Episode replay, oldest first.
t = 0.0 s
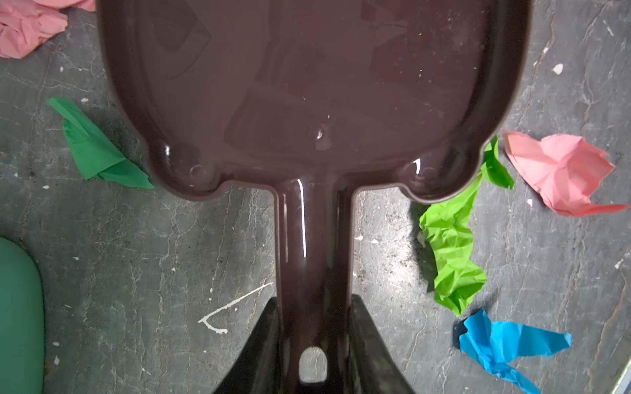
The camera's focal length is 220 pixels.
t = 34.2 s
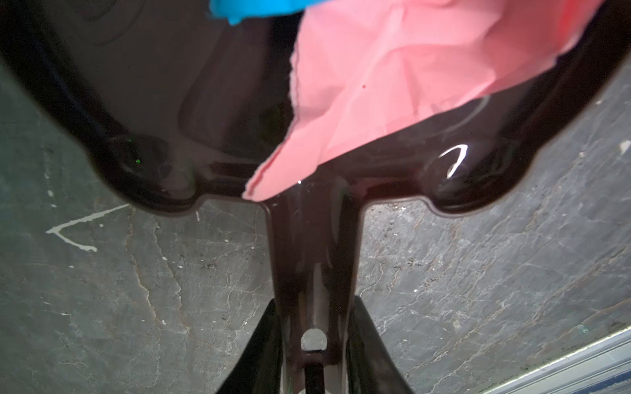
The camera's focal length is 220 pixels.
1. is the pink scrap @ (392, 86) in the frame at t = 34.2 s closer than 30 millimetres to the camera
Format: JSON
{"value": false}
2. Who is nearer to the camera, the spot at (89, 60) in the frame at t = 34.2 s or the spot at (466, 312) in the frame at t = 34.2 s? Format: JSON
{"value": "spot at (89, 60) in the frame at t = 34.2 s"}
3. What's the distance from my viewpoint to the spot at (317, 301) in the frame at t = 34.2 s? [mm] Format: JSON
{"value_mm": 84}
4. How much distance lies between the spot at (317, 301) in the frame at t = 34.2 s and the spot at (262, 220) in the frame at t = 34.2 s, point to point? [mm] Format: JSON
{"value_mm": 50}
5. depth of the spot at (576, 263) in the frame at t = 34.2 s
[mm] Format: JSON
{"value_mm": 128}
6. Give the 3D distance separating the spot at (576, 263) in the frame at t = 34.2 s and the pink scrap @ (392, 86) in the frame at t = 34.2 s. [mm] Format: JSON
{"value_mm": 163}
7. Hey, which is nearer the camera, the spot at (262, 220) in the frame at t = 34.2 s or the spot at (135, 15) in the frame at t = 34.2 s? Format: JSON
{"value": "spot at (135, 15) in the frame at t = 34.2 s"}
